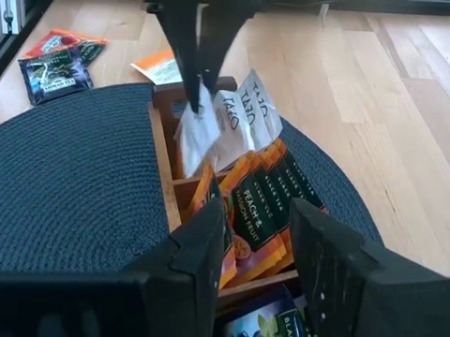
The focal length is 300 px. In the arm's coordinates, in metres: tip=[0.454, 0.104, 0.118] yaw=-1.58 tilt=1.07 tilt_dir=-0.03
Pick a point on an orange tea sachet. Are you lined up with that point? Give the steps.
Orange tea sachet: at (260, 249)
Where the gripper would land, going straight down: (242, 293)
Gap right in the image ≈ 0.010 m
Gap up in the image ≈ 0.022 m
Image right, in the arm's axes = (cos(yaw), sin(yaw)) = (cos(-1.58), sin(-1.58)) = (-0.009, -1.000)
Image up, in the arm's axes = (-sin(yaw), cos(yaw)) = (1.000, -0.009)
Move = gap right · image right + gap up · image up = 0.010 · (-0.009, -1.000) + 0.022 · (1.000, -0.009) = (0.022, -0.010) m
Goal = tip + move = (0.454, 0.104) + (0.022, -0.010) = (0.476, 0.094) m
Length of the move = √(0.022² + (-0.010)²) = 0.024 m
Lined up (within 0.02 m)? 0.024 ≥ 0.02, so no
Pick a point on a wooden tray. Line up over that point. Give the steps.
Wooden tray: at (168, 93)
Where the gripper would land, going straight down: (242, 293)
Gap right in the image ≈ -0.057 m
Gap up in the image ≈ 0.147 m
Image right, in the arm's axes = (cos(yaw), sin(yaw)) = (cos(-1.58), sin(-1.58)) = (-0.009, -1.000)
Image up, in the arm's axes = (-sin(yaw), cos(yaw)) = (1.000, -0.009)
Move = gap right · image right + gap up · image up = -0.057 · (-0.009, -1.000) + 0.147 · (1.000, -0.009) = (0.148, 0.056) m
Goal = tip + move = (0.454, 0.104) + (0.148, 0.056) = (0.602, 0.160) m
Length of the move = √(0.148² + 0.056²) = 0.158 m
Lined up already (within 0.02 m)? 0.158 ≥ 0.02, so no
